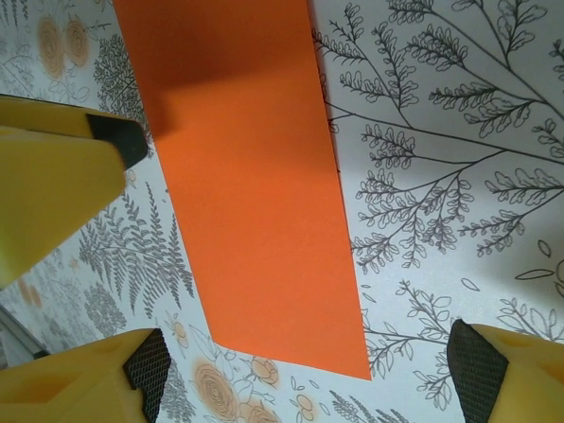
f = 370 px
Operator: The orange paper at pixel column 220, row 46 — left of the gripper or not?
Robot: yes
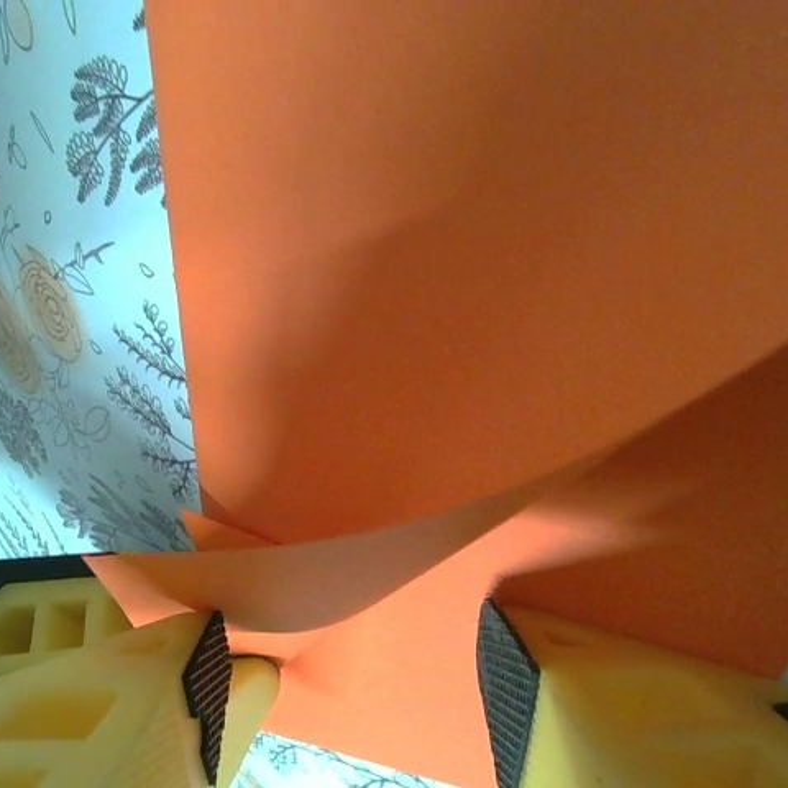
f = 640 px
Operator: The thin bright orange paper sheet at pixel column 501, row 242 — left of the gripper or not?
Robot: no
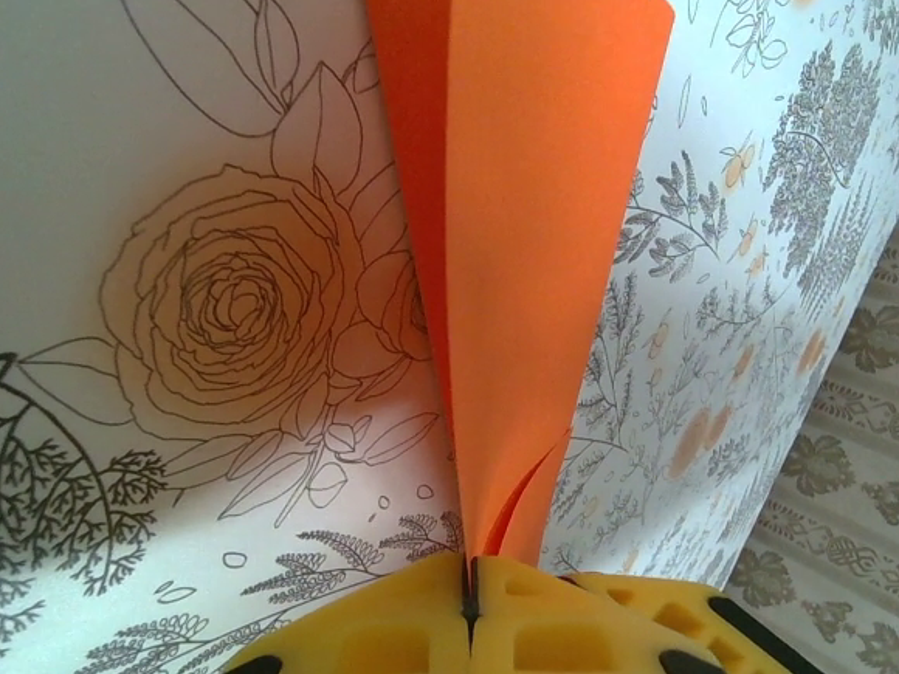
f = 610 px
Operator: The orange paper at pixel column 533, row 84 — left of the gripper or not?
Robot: no
